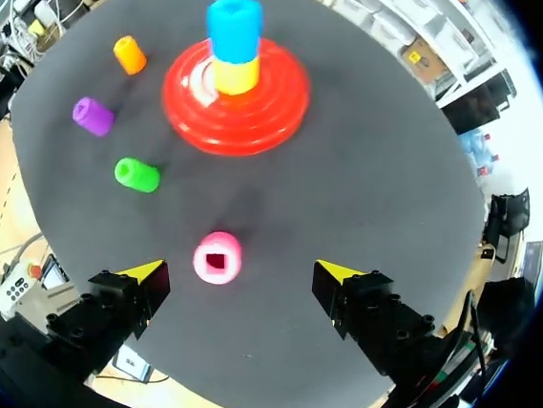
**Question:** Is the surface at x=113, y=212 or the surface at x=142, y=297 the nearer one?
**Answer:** The surface at x=142, y=297.

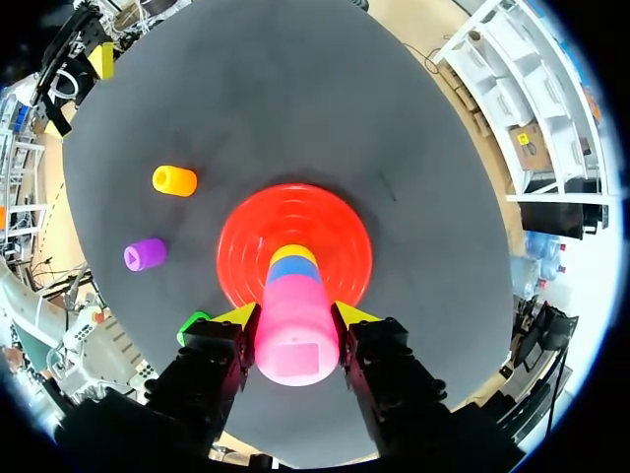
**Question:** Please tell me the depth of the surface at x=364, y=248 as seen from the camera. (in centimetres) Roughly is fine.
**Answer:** 21 cm.

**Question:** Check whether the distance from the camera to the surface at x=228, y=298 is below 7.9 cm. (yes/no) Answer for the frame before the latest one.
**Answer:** No.

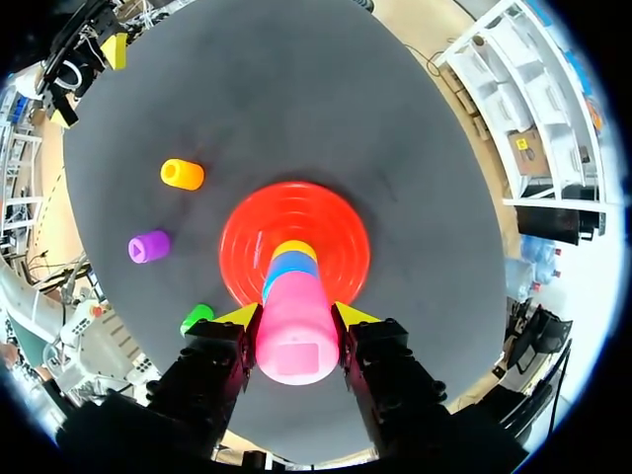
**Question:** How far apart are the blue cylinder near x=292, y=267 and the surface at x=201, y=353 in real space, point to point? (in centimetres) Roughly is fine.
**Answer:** 8 cm.

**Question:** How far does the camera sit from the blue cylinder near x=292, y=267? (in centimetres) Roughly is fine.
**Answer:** 14 cm.

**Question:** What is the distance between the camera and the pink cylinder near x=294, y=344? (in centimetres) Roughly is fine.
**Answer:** 8 cm.

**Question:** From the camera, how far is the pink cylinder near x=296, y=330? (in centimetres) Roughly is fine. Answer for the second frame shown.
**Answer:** 8 cm.

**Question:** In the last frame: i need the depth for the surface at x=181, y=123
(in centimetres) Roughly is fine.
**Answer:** 22 cm.

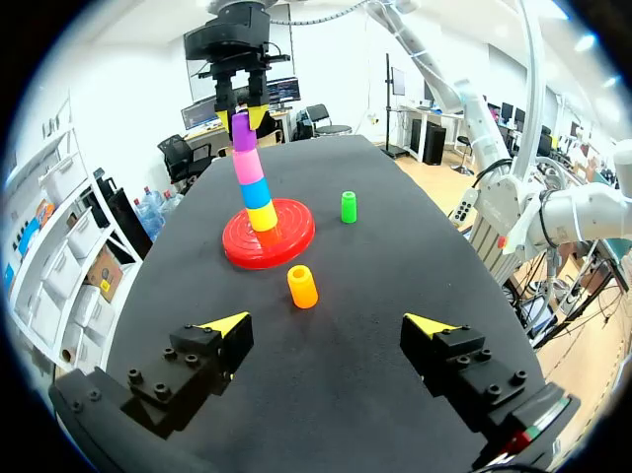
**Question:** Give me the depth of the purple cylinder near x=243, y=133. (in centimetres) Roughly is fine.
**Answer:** 24 cm.

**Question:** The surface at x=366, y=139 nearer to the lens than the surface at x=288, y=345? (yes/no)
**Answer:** No.

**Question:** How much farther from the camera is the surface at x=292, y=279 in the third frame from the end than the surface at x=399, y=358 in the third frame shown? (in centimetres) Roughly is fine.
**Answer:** 6 cm.

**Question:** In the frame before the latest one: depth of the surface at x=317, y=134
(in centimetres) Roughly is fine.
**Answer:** 22 cm.

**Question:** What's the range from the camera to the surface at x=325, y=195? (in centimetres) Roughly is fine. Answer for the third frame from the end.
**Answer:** 20 cm.

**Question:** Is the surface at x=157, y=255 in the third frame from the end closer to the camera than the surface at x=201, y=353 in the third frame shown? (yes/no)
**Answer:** No.

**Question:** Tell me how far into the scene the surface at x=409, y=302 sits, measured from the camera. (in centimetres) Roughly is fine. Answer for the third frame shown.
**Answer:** 25 cm.

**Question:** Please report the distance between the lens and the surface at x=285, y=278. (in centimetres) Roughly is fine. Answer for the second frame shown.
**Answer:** 12 cm.

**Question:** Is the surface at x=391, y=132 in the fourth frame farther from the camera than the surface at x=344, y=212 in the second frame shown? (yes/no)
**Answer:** Yes.

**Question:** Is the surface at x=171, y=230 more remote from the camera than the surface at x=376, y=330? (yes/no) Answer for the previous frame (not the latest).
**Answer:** Yes.

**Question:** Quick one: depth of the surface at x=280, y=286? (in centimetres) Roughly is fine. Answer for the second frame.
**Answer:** 12 cm.

